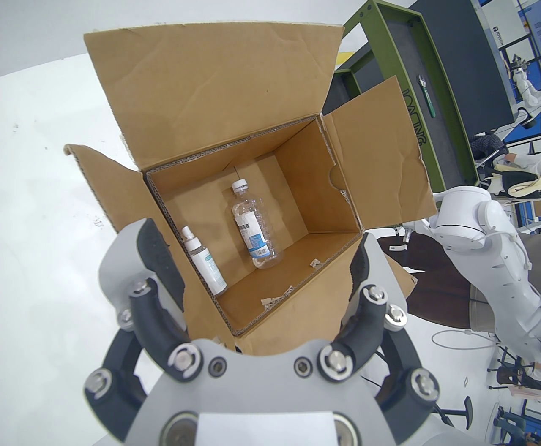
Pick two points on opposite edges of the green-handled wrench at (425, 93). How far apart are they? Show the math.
Physical size ≈ 15.6 cm
Edge pixels: (418, 75), (435, 117)
Size in the image = √((435 − 418)² + (117 − 75)²) = 45 px
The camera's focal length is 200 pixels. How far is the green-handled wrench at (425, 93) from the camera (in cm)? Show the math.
Distance = focal length × physical size ÷ size in the image = 200 × 15.6 ÷ 45 = 69.3 cm
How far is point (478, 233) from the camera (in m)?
0.306
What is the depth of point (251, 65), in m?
0.218
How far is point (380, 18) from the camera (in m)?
0.484
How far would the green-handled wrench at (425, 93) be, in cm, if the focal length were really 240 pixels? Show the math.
Distance = focal length × physical size ÷ size in the image = 240 × 15.6 ÷ 45 = 83.2 cm
